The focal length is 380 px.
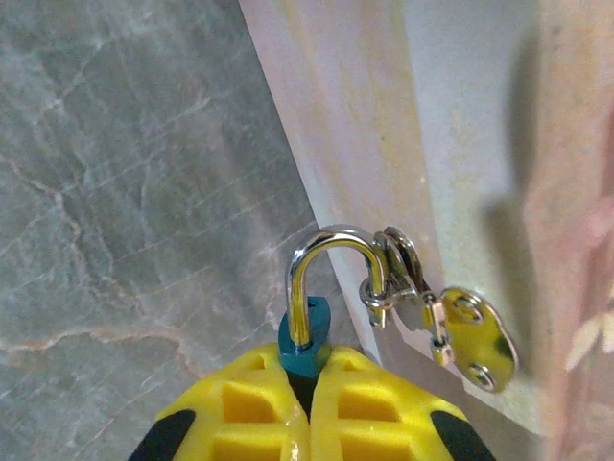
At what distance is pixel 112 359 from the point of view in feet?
0.381

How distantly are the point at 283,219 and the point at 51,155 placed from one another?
6.6 cm

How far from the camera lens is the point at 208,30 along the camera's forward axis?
97mm

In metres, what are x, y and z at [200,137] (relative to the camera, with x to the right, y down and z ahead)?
(-0.031, -0.025, 0.105)

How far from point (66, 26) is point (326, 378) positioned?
3.80 inches

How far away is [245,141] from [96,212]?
0.045 m

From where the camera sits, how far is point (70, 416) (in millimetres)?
117

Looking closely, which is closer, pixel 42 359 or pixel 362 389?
pixel 362 389

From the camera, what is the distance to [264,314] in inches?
5.26

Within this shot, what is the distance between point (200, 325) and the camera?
124 millimetres

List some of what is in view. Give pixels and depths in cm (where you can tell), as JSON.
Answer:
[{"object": "silvery shackle", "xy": [326, 240]}, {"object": "table", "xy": [115, 192], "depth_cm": 10.1}, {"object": "brass-coloured hasp", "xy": [472, 338]}, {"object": "padlock", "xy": [305, 348], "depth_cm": 7.8}]

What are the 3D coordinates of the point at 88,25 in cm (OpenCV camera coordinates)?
(-5.2, -4.7, 8.6)

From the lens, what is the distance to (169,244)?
0.111 metres

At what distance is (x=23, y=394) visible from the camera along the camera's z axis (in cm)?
10.8

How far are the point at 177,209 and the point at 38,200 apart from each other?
34 mm

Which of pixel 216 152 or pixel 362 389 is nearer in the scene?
pixel 362 389

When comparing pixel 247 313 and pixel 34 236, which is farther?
pixel 247 313

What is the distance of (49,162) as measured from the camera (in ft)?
0.302
